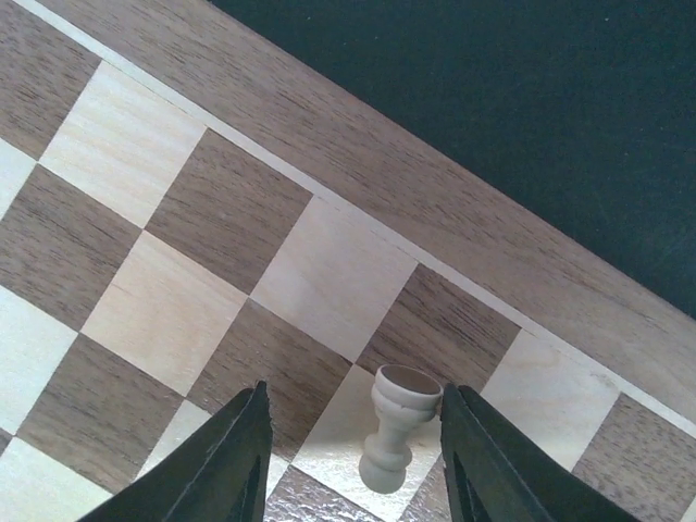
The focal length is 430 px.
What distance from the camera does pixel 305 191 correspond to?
10.3 cm

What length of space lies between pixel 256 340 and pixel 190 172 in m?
0.044

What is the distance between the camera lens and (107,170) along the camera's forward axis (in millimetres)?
102

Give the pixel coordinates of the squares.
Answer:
(163,163)

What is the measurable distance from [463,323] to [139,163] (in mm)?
88

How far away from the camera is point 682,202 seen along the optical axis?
0.127 m

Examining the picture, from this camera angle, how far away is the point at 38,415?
102 mm

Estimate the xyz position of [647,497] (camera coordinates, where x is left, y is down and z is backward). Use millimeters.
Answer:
(-76, 59, -106)

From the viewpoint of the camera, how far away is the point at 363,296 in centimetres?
10.4

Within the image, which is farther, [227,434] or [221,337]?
[221,337]

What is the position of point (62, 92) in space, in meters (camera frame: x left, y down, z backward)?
(0.068, -0.041, -0.102)

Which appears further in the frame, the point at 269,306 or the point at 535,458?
the point at 269,306

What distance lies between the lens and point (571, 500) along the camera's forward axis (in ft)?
0.169

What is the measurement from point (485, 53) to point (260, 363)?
0.109 metres

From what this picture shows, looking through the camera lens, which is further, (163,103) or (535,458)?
(163,103)

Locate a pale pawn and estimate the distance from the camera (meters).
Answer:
[397, 430], 0.092 meters

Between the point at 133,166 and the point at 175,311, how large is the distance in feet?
0.120

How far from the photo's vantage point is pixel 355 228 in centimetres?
10.4

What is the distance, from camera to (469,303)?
10.4cm
